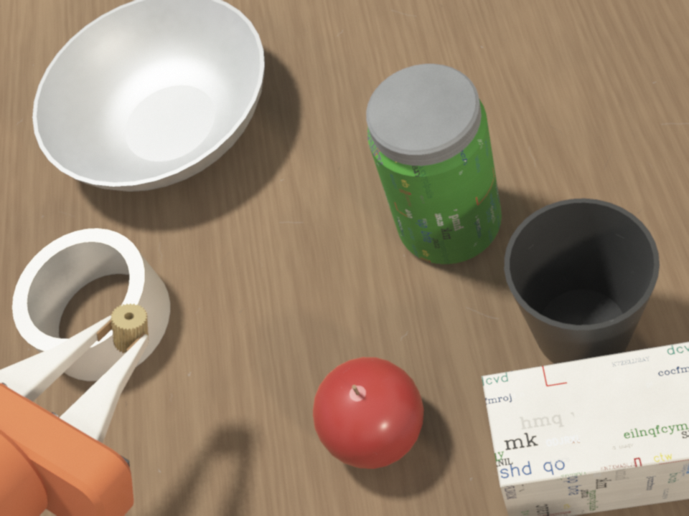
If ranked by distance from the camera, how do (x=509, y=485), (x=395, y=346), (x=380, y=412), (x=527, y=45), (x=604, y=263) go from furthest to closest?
1. (x=527, y=45)
2. (x=395, y=346)
3. (x=604, y=263)
4. (x=380, y=412)
5. (x=509, y=485)

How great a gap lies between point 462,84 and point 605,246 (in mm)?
133

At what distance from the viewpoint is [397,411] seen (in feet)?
1.892

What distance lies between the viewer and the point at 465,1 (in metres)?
0.796

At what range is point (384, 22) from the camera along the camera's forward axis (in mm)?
804

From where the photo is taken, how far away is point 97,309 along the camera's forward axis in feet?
2.379

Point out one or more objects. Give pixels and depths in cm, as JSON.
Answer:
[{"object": "cup", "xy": [581, 276], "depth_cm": 63.4}]

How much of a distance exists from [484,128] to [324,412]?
7.67 inches

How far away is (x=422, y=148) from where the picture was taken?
568 mm

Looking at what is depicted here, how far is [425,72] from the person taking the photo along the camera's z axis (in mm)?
596

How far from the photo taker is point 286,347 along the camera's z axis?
0.675 metres

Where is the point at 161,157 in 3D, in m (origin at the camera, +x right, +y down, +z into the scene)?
(-0.145, -0.080, 0.779)

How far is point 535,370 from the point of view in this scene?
1.792ft

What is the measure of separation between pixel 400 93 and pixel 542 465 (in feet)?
0.761

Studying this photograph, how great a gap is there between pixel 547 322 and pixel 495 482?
0.116 m

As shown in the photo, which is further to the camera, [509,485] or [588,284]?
[588,284]

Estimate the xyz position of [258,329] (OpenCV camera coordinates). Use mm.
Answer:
(-60, 50, 687)

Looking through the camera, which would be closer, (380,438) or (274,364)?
(380,438)
